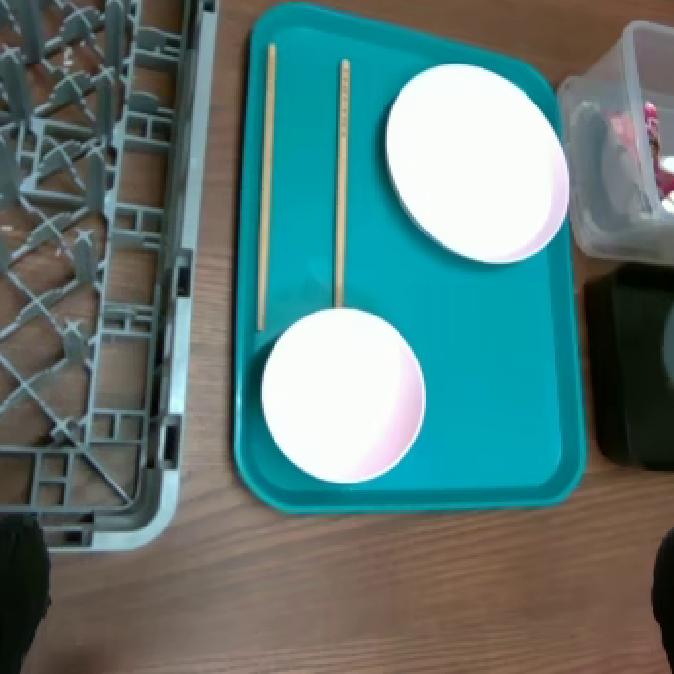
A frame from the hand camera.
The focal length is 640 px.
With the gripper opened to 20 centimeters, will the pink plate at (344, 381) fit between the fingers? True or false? True
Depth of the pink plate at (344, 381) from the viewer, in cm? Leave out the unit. 46.5
